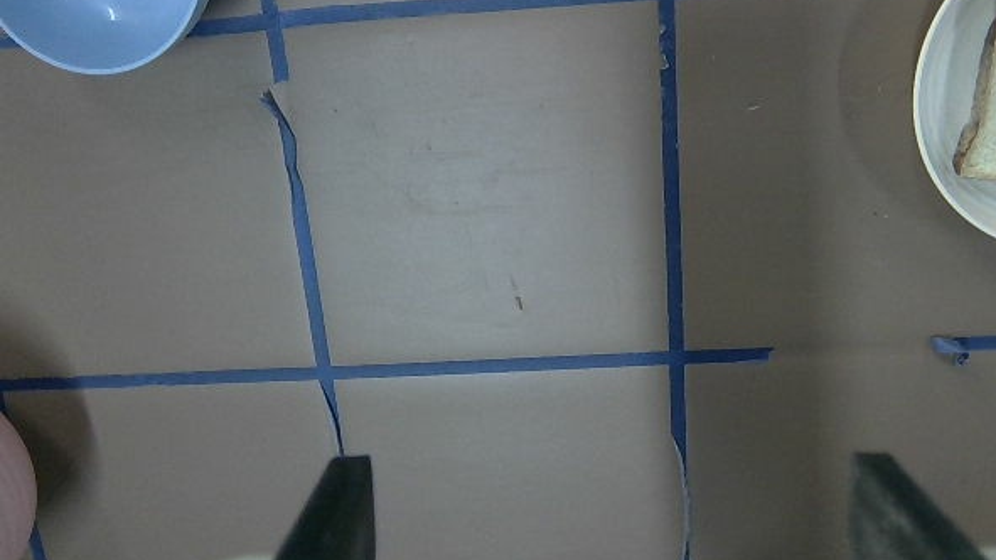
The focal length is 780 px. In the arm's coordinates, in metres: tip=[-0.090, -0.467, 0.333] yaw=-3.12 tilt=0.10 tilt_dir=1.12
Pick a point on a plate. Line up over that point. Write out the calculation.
Plate: at (944, 123)
Going straight down, the gripper lands at: (591, 175)
Offset right in the image: about 0.209 m
Offset up in the image: about 0.031 m
Image right, in the arm's axes = (cos(yaw), sin(yaw)) = (cos(-3.12), sin(-3.12)) = (-1.000, -0.022)
Image up, in the arm's axes = (-sin(yaw), cos(yaw)) = (0.022, -1.000)
Move = offset right * image right + offset up * image up = 0.209 * (-1.000, -0.022) + 0.031 * (0.022, -1.000) = (-0.208, -0.036) m
New position = tip + move = (-0.090, -0.467) + (-0.208, -0.036) = (-0.298, -0.503) m
Distance to move = sqrt((-0.208)^2 + (-0.036)^2) = 0.211 m
Already lined up (within 0.02 m)? 0.211 >= 0.02, so no
